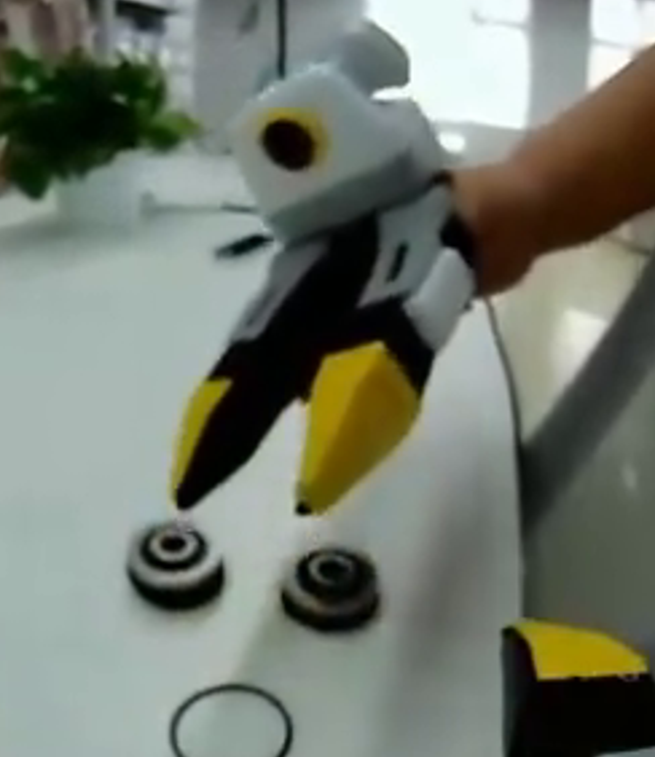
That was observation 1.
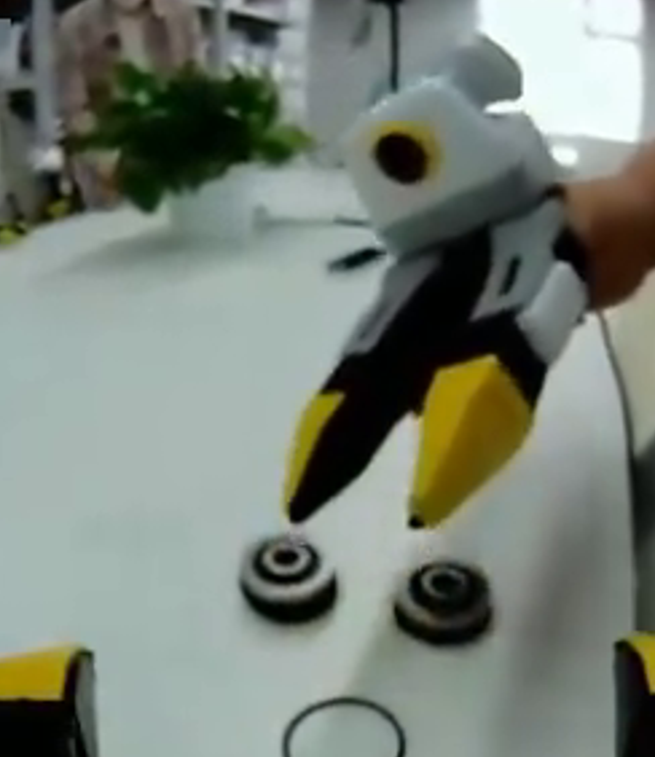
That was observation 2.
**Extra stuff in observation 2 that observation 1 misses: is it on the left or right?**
Left.

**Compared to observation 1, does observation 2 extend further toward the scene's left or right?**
Left.

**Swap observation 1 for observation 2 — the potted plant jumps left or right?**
Right.

